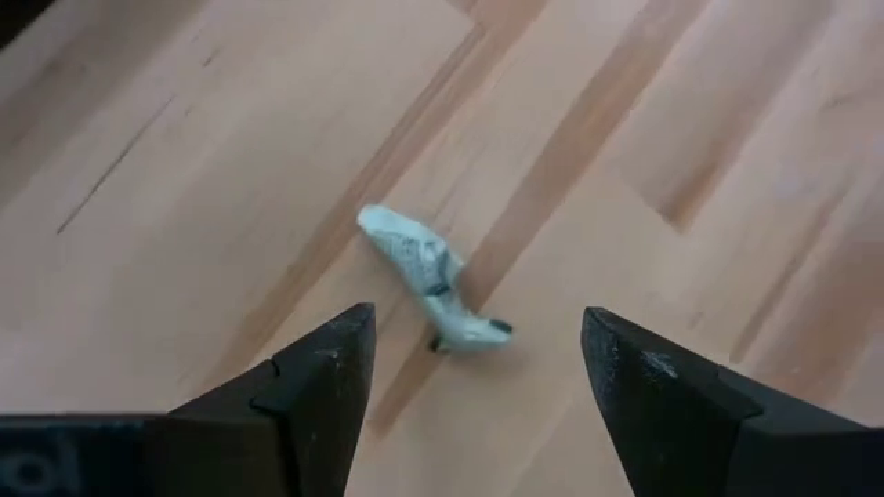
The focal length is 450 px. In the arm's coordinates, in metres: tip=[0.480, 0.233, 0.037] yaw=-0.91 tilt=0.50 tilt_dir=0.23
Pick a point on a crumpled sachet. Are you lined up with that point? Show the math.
Crumpled sachet: at (424, 276)
Where the gripper would land: (462, 324)
Gap right in the picture ~ -0.012 m
Gap up in the picture ~ 0.014 m
Picture right, in the arm's axes = (cos(yaw), sin(yaw)) = (cos(-0.91), sin(-0.91)) = (0.614, -0.790)
Picture up, in the arm's axes = (-sin(yaw), cos(yaw)) = (0.790, 0.614)
Move = gap right * picture right + gap up * picture up = -0.012 * (0.614, -0.790) + 0.014 * (0.790, 0.614) = (0.004, 0.018) m
New position = tip + move = (0.480, 0.233) + (0.004, 0.018) = (0.484, 0.251) m
Length of the move = sqrt(0.004**2 + 0.018**2) = 0.018 m
Lined up (within 0.02 m)? 0.018 < 0.02, so yes
